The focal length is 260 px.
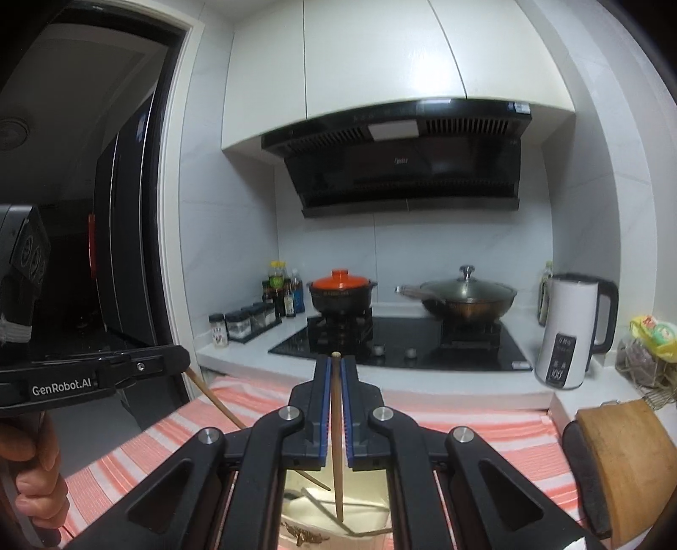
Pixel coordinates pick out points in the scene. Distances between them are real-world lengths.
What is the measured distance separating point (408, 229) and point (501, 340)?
0.569m

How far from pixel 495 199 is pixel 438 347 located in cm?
57.9

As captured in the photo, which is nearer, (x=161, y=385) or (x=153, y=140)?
(x=153, y=140)

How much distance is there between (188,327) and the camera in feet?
2.458

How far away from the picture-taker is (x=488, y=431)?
0.394 meters

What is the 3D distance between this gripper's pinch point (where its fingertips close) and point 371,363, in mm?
555

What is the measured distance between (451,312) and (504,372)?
21.7 centimetres

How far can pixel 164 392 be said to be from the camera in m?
0.836

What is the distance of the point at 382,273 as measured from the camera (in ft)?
3.558

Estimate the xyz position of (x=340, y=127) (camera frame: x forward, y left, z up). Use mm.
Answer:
(669, -19, 497)

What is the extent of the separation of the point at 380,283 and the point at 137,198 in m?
1.047

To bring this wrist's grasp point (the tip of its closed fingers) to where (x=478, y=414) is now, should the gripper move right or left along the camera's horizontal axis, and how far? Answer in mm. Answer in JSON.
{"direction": "right", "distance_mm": 304}

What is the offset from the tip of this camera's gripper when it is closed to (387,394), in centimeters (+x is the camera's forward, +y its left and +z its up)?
(39.8, -11.6, -18.7)

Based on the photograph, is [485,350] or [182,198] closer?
[485,350]

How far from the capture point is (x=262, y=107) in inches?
28.86

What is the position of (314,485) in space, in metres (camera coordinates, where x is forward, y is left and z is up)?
(0.315, 0.030, -0.295)

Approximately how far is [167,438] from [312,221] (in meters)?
1.018

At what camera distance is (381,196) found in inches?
36.68

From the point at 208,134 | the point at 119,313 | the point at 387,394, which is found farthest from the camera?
the point at 119,313

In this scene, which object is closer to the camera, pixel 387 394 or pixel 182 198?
pixel 387 394

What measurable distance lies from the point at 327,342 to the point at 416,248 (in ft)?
1.725

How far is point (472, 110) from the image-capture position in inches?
20.23

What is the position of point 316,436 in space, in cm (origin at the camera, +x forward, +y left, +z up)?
(7.8, 0.6, -4.9)

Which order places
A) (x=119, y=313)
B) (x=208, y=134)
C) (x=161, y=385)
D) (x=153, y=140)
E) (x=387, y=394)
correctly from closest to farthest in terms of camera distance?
(x=387, y=394)
(x=153, y=140)
(x=208, y=134)
(x=161, y=385)
(x=119, y=313)

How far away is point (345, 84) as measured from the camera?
0.616 metres

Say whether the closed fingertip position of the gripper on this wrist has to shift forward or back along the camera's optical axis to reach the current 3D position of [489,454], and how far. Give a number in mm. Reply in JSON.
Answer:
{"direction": "back", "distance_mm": 72}

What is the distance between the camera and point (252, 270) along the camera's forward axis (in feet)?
3.477
